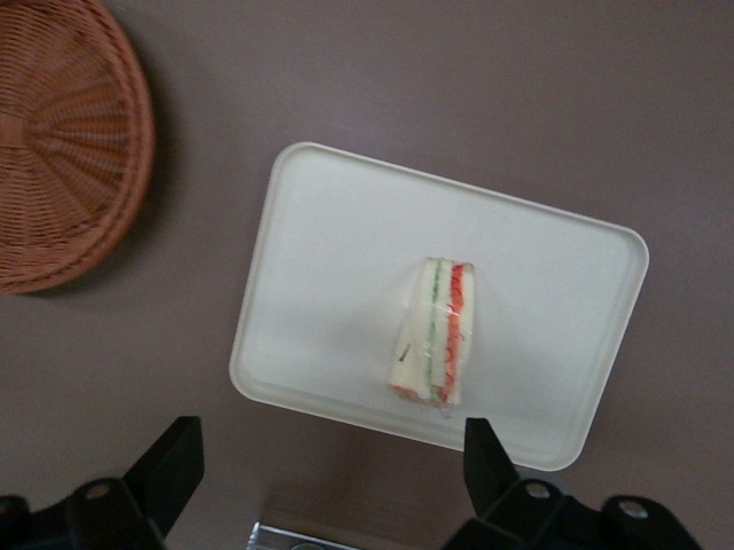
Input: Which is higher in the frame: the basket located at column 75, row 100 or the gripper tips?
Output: the basket located at column 75, row 100
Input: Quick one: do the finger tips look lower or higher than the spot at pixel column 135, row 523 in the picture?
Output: higher
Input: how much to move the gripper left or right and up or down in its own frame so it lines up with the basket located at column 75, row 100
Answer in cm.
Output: 25.8cm left, then 17.6cm up
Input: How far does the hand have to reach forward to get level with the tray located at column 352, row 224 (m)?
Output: about 0.288m
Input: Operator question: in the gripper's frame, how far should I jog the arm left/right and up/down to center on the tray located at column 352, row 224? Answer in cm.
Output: 0.3cm left, then 6.2cm up
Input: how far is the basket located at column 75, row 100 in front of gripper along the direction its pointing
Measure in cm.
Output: about 27.9cm
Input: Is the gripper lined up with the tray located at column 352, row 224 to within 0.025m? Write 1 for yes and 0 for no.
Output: 0
